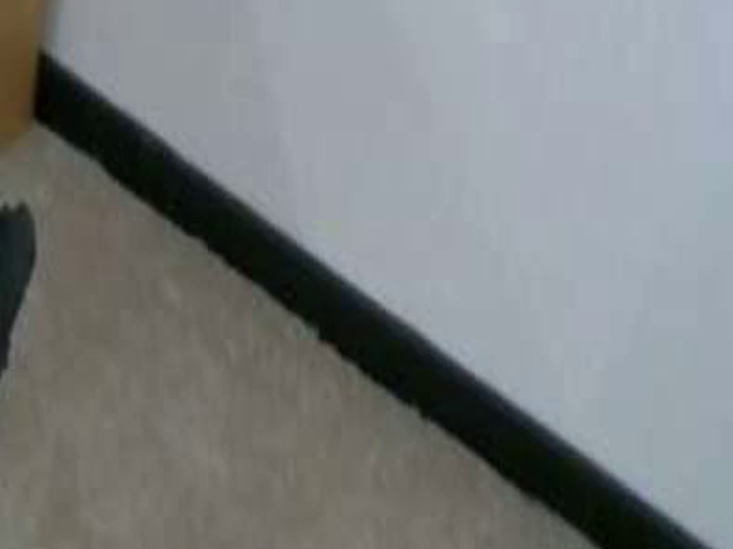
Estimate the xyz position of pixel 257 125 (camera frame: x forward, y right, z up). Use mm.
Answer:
(740, -90, 92)

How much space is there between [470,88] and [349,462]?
0.761ft

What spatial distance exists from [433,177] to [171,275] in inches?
9.26

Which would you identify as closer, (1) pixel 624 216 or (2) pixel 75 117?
(1) pixel 624 216

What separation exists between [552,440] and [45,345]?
392 mm

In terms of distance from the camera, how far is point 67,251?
736mm

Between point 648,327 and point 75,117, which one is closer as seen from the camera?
point 648,327

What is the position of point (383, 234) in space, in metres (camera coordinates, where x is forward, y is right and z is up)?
(0.723, 0.013, 0.024)

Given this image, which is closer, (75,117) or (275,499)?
(275,499)

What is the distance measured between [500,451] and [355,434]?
0.392 feet

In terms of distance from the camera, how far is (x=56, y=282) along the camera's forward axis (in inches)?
27.91

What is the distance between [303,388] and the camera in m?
0.731

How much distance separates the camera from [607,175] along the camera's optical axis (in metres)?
0.623

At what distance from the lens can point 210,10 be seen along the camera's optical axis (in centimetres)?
72.0

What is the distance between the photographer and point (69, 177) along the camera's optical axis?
0.796 meters

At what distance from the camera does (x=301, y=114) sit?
2.351 feet

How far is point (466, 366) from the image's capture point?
0.733 meters

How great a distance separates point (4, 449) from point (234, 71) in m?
0.284

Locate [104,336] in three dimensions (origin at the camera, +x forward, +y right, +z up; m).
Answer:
(0.691, -0.201, -0.036)

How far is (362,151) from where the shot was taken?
704mm

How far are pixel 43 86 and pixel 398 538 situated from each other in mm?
445
